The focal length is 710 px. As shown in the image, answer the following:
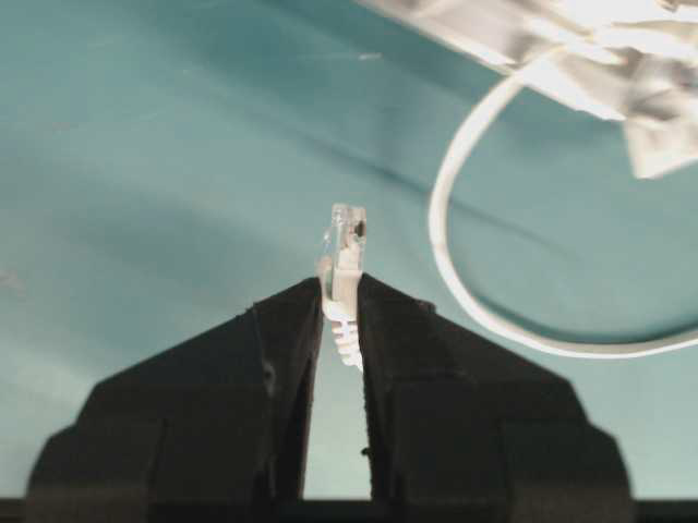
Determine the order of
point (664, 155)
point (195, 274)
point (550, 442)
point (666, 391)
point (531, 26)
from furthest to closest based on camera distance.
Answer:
point (666, 391)
point (195, 274)
point (664, 155)
point (531, 26)
point (550, 442)

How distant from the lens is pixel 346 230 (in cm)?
16.0

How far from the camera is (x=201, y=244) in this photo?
22.7cm

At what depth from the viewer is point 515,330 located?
244 mm

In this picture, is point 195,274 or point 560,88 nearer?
point 560,88

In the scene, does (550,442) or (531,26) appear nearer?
(550,442)

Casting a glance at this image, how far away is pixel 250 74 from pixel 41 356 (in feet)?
0.378

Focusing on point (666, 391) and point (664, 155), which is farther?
point (666, 391)

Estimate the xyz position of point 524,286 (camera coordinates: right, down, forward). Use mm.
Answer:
(61, 5, 239)

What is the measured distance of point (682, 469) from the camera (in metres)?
0.270

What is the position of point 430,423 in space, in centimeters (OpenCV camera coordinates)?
(0.9, 1.7, 7.7)

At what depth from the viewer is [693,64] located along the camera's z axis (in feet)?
0.603

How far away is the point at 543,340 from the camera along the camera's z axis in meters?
0.247

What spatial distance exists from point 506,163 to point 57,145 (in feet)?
0.455

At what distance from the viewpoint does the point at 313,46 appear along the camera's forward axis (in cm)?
21.0

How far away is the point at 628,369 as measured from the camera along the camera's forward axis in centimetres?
25.4

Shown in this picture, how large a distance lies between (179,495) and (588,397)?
0.218 metres

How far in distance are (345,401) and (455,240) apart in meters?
0.069

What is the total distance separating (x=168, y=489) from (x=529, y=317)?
0.636 feet

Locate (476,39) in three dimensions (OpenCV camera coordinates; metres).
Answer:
(0.034, -0.060, 0.184)

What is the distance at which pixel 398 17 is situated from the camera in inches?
7.82

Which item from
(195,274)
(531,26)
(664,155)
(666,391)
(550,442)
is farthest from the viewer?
(666,391)

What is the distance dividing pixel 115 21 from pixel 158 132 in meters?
0.033
